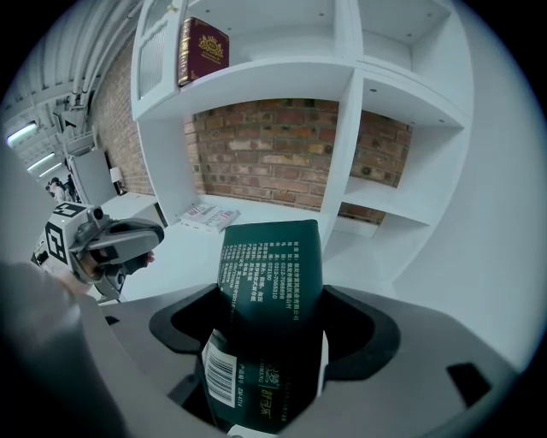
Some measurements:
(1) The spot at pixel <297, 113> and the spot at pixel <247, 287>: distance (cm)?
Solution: 58.3 centimetres.
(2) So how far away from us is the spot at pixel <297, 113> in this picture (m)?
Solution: 0.410 metres.
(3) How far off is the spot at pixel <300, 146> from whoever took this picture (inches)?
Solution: 18.9 inches.
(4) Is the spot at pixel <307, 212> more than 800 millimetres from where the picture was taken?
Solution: No.
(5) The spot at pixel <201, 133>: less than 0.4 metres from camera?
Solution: No.
